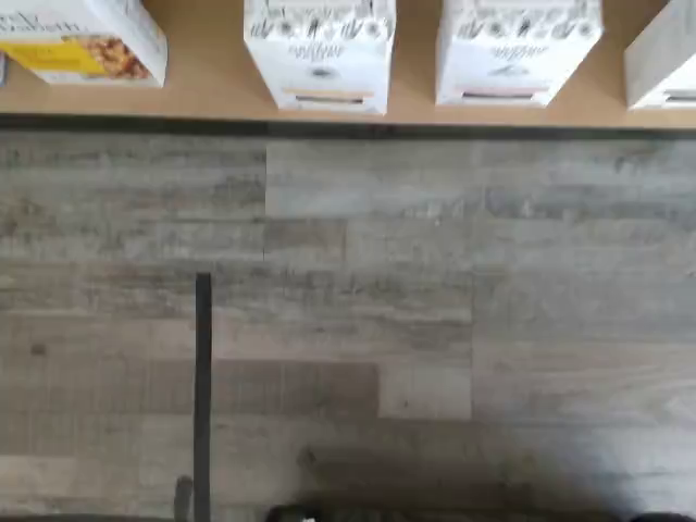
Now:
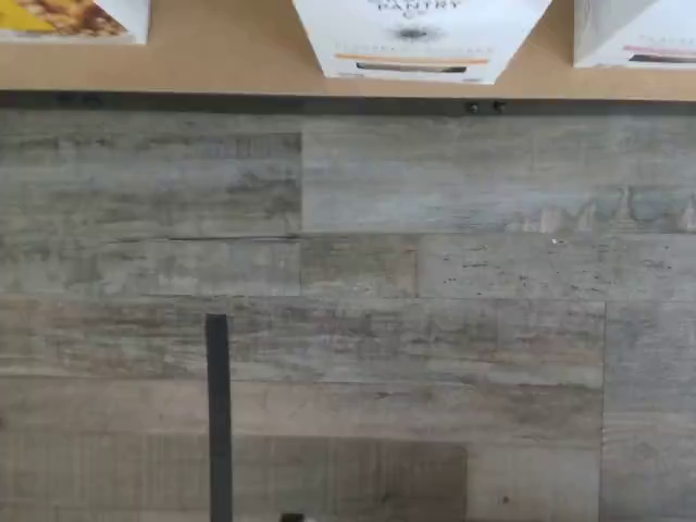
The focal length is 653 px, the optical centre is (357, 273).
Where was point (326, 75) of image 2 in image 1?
[279, 107]
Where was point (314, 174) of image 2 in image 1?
[274, 178]
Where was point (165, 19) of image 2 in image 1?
[178, 71]
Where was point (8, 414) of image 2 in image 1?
[50, 345]
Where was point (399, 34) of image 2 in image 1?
[313, 73]
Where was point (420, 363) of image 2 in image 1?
[345, 307]
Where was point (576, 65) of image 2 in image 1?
[436, 103]
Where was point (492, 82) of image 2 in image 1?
[383, 112]
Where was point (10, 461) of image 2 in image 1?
[49, 380]
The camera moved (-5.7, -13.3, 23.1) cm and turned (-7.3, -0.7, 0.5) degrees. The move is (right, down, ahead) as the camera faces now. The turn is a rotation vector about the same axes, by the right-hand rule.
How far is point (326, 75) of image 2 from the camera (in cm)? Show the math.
Same point in image 1: (279, 107)
Lens distortion: small
With the camera's turn undone = (279, 107) rotated by (7.3, 0.7, -0.5) degrees = (282, 16)
Shift in y = 16 - 75 = -59 px
Pixels from centre = 16 - 273 = -257 px
Depth = (focal length · move down - pixels from centre · move ahead) / shift = (653 · (-13.3) - (-257) · 23.1) / (-59) = (-8684.9 - (-5936.7)) / (-59) = -2748.2 / (-59) = 46.6 cm
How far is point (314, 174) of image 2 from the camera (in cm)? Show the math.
Same point in image 1: (274, 178)
Lens distortion: small
With the camera's turn undone = (274, 178) rotated by (7.3, 0.7, -0.5) degrees = (279, 92)
Shift in y = 92 - 174 = -82 px
Pixels from centre = 92 - 273 = -181 px
Depth = (focal length · move down - pixels from centre · move ahead) / shift = (653 · (-13.3) - (-181) · 23.1) / (-82) = (-8684.9 - (-4181.1)) / (-82) = -4503.8 / (-82) = 54.9 cm
